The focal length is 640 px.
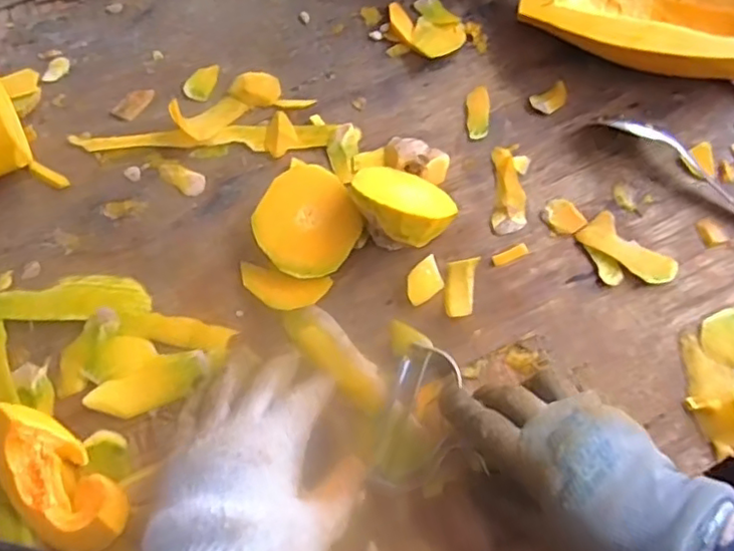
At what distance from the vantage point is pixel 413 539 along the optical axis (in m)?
0.410

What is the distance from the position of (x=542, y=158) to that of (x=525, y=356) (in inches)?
6.38

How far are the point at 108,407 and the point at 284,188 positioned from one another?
0.622 feet

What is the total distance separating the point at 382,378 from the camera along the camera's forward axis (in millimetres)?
443

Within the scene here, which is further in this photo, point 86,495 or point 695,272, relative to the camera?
point 695,272

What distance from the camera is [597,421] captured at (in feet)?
1.189

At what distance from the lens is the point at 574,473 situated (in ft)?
1.142

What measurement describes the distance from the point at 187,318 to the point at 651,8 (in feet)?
1.487

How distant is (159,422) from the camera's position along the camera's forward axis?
44.2 cm

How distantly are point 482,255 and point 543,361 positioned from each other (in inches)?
3.45

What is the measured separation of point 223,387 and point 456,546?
0.571ft

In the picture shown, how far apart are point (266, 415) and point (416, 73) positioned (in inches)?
12.29

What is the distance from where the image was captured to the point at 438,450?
42.5 centimetres

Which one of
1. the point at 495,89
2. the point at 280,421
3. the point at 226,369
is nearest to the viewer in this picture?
the point at 280,421

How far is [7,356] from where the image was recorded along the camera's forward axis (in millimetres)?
457

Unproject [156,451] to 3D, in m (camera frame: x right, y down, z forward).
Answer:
(-0.137, 0.113, 0.436)

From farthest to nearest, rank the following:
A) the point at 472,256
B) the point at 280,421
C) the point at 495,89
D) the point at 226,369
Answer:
the point at 495,89 → the point at 472,256 → the point at 226,369 → the point at 280,421

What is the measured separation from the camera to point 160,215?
1.636 ft

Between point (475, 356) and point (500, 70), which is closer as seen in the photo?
point (475, 356)

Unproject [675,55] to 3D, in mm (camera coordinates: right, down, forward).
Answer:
(236, -168, 466)

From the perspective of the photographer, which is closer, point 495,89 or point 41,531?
point 41,531

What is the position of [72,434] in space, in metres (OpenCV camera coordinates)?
(-0.190, 0.101, 0.434)

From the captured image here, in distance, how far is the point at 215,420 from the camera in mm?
391
